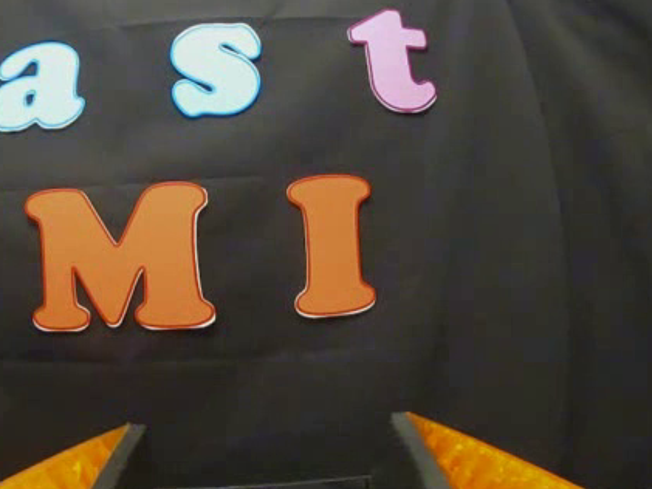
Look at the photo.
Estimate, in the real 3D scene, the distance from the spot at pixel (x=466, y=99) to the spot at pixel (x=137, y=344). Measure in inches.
Roughly 38.8 in in a straight line.
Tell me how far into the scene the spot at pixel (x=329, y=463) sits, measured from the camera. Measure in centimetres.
Roughly 101.8 cm.
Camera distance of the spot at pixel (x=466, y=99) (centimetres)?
Somewhere near 115.8 cm.
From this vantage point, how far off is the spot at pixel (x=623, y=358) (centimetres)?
Around 96.8 cm.
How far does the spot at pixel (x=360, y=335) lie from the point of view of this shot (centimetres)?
Approximately 104.4 cm.
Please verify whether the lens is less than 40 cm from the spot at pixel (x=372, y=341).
No.
